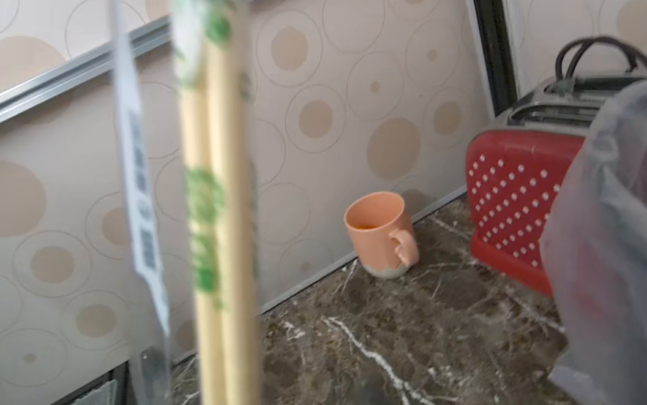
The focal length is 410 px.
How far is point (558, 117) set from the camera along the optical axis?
0.436 m

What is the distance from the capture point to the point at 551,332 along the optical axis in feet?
1.579

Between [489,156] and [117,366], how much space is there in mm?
648

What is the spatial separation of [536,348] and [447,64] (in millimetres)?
436

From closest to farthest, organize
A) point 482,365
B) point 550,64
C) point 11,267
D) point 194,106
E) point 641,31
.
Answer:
point 194,106 → point 482,365 → point 641,31 → point 11,267 → point 550,64

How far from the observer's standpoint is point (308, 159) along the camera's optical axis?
67.7 cm

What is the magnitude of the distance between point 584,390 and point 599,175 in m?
0.205

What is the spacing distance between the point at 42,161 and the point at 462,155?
69.2 cm

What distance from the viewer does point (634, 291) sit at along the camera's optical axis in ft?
0.686

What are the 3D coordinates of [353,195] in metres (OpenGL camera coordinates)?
(0.049, 0.015, -0.733)

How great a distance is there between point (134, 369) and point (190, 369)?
4.18 inches

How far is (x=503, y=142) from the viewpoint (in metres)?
0.455

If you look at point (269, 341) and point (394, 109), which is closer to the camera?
point (269, 341)

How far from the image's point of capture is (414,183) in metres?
0.770

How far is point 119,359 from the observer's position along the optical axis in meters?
0.679

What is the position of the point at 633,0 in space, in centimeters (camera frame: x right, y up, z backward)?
(36.1, 22.3, -50.4)

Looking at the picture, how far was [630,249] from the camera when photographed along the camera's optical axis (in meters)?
0.198

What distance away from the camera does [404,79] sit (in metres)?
0.690

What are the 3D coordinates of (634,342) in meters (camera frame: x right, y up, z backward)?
(0.161, -0.067, -0.235)

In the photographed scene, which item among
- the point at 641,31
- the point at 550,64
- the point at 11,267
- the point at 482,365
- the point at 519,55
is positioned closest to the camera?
the point at 482,365

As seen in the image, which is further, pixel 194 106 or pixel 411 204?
pixel 411 204

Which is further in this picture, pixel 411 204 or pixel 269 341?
pixel 411 204
